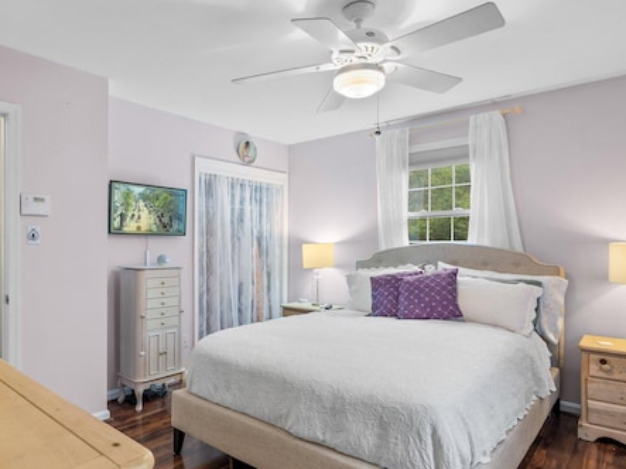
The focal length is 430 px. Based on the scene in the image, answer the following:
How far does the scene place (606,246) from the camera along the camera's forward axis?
3.30 m

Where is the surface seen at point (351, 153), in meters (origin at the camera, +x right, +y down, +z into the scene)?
(0.39, -0.87, 4.68)

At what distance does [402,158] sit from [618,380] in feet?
7.77

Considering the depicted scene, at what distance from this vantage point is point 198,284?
4.15m

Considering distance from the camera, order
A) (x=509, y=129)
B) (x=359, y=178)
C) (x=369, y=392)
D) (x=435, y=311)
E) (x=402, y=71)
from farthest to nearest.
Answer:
(x=359, y=178), (x=509, y=129), (x=435, y=311), (x=402, y=71), (x=369, y=392)

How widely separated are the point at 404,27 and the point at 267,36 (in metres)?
0.75

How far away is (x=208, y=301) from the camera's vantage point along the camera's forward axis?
168 inches

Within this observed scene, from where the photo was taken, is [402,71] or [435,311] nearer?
[402,71]

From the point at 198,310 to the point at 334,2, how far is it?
302 centimetres

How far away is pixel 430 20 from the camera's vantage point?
7.77 feet

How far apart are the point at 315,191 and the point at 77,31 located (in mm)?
3023

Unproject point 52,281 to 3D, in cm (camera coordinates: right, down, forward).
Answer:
(-173, 31, 271)

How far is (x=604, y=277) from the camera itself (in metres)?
3.31

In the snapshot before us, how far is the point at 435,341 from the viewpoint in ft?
8.27

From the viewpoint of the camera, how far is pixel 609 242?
3296 millimetres

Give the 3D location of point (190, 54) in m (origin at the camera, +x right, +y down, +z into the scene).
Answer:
(-0.78, -1.13, 2.66)

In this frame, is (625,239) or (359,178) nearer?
(625,239)

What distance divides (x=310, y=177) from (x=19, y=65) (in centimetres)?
307

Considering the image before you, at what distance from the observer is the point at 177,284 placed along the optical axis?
3562 mm

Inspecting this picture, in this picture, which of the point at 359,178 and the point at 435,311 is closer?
the point at 435,311

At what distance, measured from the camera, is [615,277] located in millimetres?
2917

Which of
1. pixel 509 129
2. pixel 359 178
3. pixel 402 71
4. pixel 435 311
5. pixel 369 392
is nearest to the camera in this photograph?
pixel 369 392

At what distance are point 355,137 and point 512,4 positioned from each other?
2.47 metres
